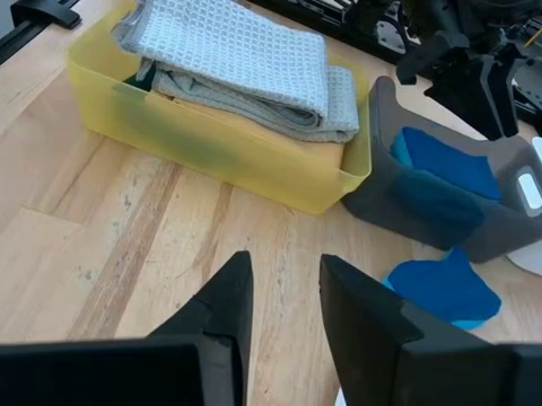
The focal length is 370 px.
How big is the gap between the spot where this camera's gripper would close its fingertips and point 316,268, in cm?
20.5

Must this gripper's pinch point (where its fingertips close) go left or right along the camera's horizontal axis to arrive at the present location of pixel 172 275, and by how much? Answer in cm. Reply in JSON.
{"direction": "left", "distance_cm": 7.7}

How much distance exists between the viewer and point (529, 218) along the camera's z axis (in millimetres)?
322

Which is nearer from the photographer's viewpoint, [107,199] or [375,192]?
[107,199]

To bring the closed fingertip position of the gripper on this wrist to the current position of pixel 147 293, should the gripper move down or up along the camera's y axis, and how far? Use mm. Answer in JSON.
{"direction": "down", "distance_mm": 43}

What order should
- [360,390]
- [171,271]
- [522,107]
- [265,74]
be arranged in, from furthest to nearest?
[522,107] → [265,74] → [171,271] → [360,390]

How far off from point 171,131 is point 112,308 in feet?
0.469

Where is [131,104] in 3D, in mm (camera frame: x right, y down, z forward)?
(-108, -76, 276)

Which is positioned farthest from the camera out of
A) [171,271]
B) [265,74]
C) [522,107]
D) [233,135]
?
[522,107]

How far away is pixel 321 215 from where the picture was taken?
13.60 inches

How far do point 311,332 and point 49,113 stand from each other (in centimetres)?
28.1

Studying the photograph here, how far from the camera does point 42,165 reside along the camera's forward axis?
0.891 ft

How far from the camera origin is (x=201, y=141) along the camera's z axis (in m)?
0.297

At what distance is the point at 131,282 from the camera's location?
24.5cm

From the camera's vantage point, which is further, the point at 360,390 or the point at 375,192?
the point at 375,192

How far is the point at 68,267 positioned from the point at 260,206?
159mm

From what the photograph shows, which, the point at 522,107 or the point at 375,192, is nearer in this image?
the point at 375,192

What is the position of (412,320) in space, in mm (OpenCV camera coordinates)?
(25, 21, 66)

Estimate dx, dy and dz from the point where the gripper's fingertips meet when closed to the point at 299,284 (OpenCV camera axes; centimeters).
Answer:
(1.7, 4.6, 18.3)

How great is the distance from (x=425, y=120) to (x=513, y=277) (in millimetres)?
192

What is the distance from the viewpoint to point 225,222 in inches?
11.88

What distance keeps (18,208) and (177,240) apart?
113 millimetres

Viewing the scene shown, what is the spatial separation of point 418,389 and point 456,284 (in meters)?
0.318

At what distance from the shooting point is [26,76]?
31.6 cm

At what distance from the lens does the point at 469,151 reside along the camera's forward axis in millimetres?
434

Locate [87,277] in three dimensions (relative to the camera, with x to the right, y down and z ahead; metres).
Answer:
(-0.122, 0.050, 0.235)

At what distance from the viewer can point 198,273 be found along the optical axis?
26.6cm
